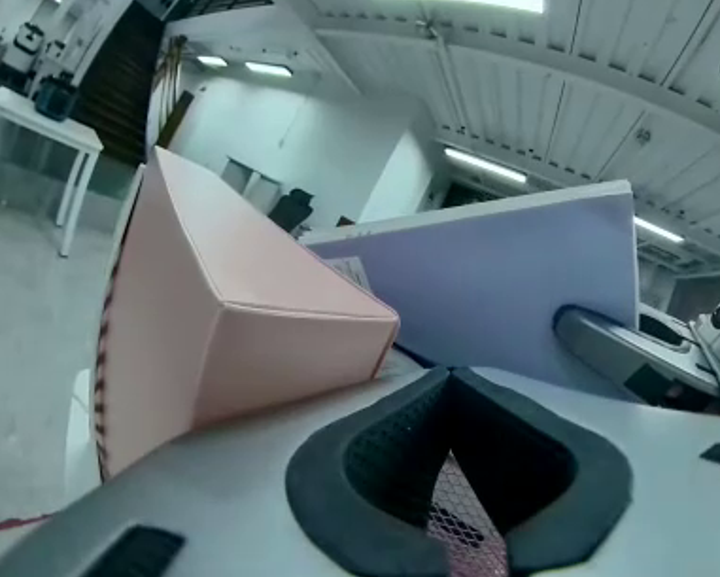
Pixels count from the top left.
What is the depth value of the spot at (675, 171)? Give it in metres.
1.51
Could you check which is nearer to the camera, the spot at (240, 146) or the spot at (645, 14)?
spot at (645, 14)
Distance between the spot at (240, 146) and the spot at (594, 339) please
Give it in metres.
5.30
How far apart, point to point, are the spot at (675, 171) and the spot at (668, 197)? Give it in metres.
0.67
From where this photo was taken, how far away is the spot at (571, 275)? Give it in metres.
0.13
From this vantage point, how far off is the spot at (594, 339)? Give it in metres.
0.13
